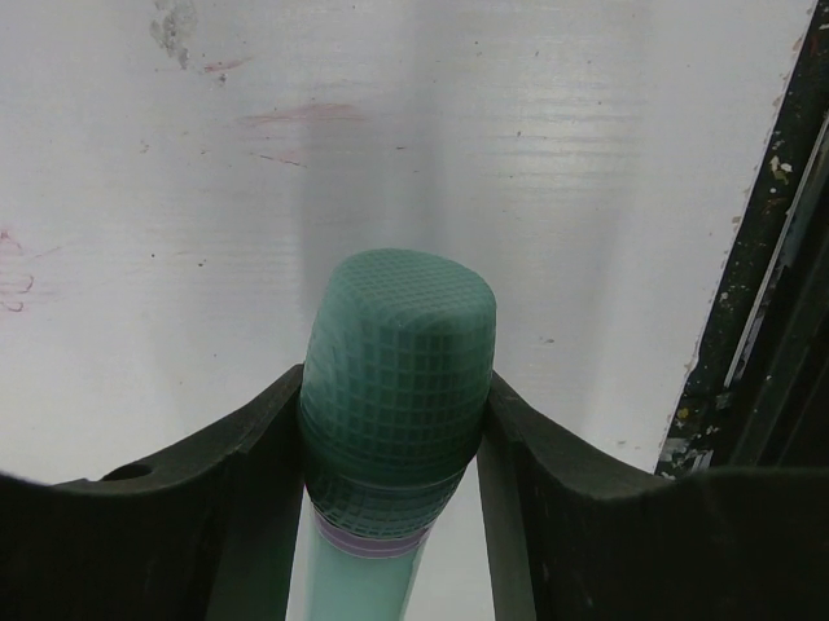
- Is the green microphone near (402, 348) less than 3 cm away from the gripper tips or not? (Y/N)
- N.
